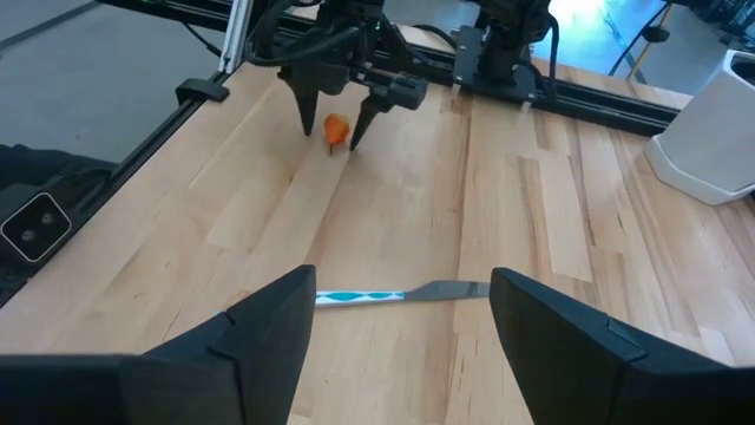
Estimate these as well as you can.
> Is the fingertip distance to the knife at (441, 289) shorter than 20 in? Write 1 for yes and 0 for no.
1
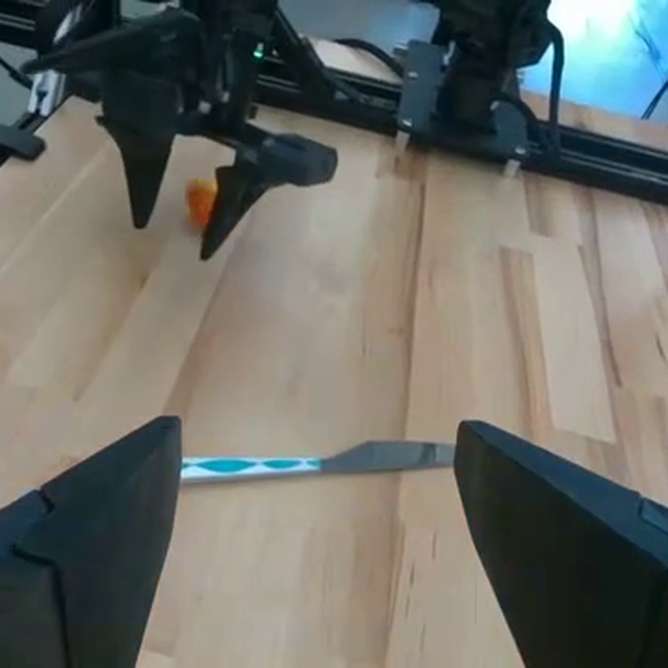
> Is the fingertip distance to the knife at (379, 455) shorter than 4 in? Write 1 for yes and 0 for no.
0
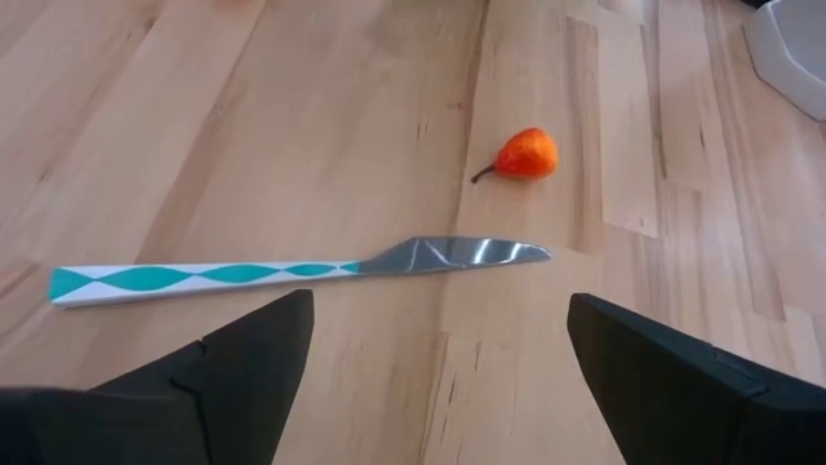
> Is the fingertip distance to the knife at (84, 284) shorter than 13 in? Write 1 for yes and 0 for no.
1
